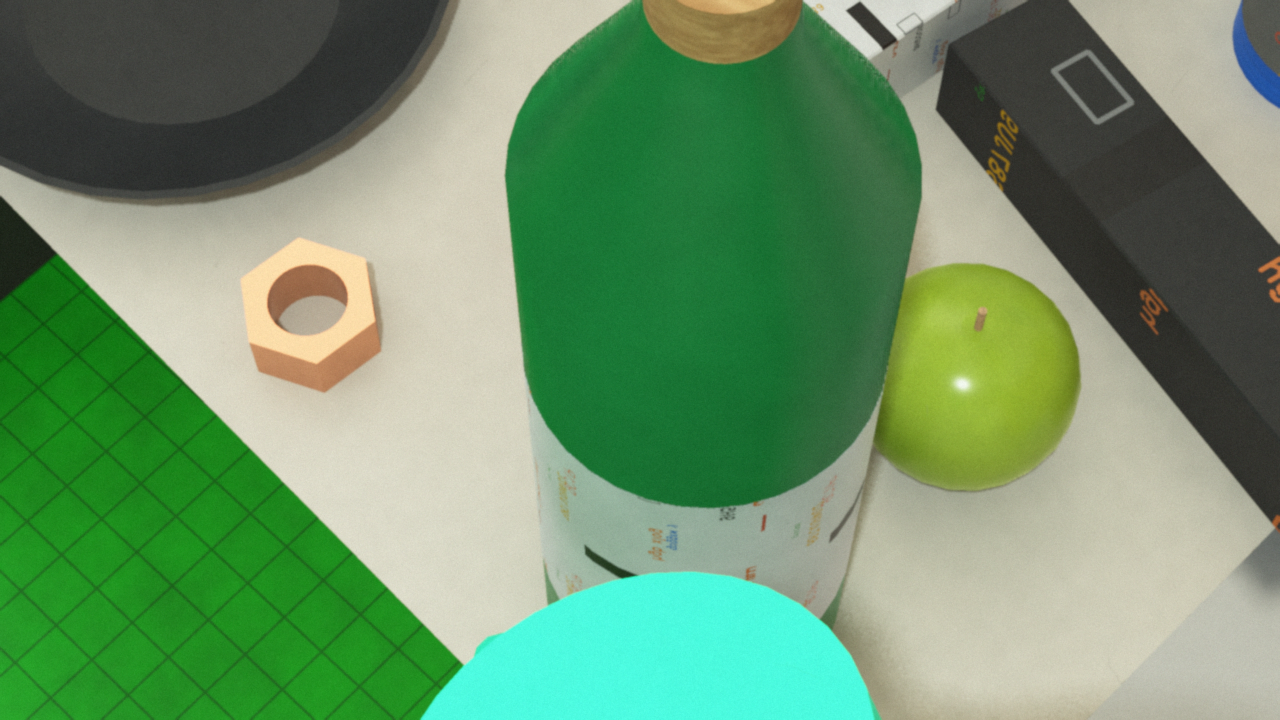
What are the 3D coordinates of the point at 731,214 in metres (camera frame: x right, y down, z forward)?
(0.018, -0.028, 0.465)

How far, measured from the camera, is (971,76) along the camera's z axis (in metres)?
0.748

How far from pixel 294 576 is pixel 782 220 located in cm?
125.6

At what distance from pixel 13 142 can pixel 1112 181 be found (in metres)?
0.343

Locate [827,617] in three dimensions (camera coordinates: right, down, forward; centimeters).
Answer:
(5.3, 7.3, 67.6)

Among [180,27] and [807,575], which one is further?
[180,27]

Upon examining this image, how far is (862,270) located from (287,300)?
30.6 centimetres

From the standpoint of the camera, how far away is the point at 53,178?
2.447 ft

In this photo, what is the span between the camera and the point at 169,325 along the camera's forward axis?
0.750 meters

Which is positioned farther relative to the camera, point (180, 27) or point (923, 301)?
point (180, 27)

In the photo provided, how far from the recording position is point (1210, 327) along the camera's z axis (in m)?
0.705

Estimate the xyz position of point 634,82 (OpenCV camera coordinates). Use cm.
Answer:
(-0.1, -5.3, 45.8)

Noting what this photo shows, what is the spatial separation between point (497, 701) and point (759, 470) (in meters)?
0.193

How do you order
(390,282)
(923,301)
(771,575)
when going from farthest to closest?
(390,282)
(923,301)
(771,575)

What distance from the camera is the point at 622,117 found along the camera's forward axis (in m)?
0.463

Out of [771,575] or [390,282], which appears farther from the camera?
[390,282]

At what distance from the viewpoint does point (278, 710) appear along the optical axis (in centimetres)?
163.8

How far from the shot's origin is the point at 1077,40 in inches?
29.56

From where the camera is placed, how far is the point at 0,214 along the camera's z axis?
5.607ft

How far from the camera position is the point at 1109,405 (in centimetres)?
73.7

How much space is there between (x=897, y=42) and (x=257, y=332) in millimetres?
219

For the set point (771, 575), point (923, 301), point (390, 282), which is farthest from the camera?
point (390, 282)

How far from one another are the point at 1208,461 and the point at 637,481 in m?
0.251
